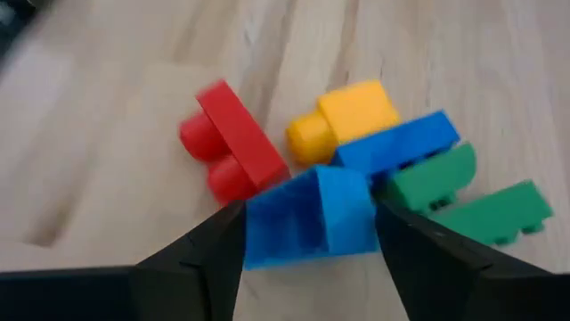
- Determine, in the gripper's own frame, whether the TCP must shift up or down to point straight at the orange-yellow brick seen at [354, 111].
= up
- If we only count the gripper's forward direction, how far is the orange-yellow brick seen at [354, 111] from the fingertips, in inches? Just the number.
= 2.3
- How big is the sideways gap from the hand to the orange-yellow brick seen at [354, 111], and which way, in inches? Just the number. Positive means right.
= 1.0
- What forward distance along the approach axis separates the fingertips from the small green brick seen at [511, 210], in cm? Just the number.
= 2.2
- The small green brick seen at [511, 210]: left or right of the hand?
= right
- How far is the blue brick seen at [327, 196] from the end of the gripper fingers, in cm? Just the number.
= 0.8
